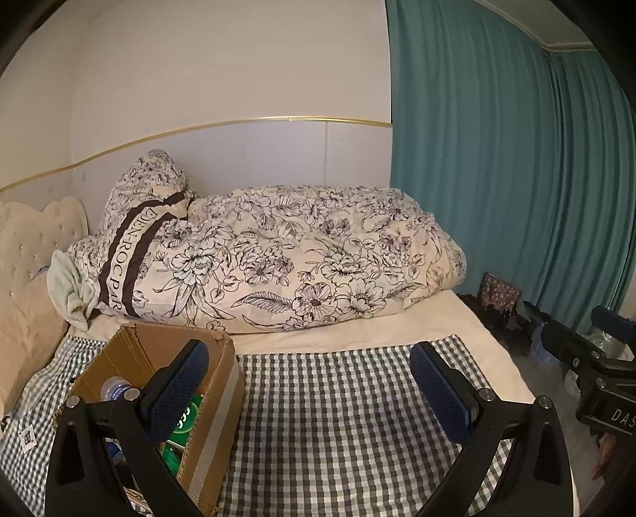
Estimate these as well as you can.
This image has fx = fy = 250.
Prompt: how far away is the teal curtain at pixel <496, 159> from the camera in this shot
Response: ~43.0 inches

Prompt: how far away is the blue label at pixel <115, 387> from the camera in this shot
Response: ~9.7 inches

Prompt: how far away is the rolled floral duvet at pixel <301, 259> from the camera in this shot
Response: ~23.8 inches

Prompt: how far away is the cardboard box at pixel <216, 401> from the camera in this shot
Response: ~10.2 inches

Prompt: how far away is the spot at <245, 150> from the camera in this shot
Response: ~42.1 inches

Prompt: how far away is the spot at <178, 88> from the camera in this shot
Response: ~34.7 inches

